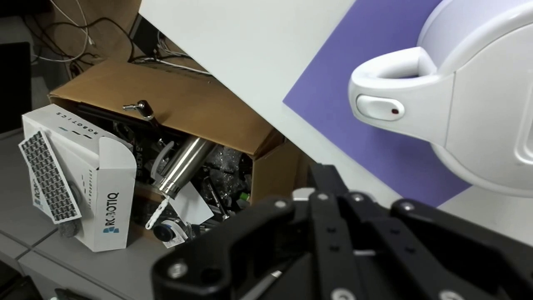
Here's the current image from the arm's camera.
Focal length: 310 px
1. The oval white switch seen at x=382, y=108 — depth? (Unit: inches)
8 in
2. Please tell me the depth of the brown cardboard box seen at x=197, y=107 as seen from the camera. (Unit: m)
0.98 m
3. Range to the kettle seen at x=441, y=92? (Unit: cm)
19 cm
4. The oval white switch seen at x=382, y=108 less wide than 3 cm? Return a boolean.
true
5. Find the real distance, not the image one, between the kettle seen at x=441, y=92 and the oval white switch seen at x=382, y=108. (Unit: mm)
38 mm
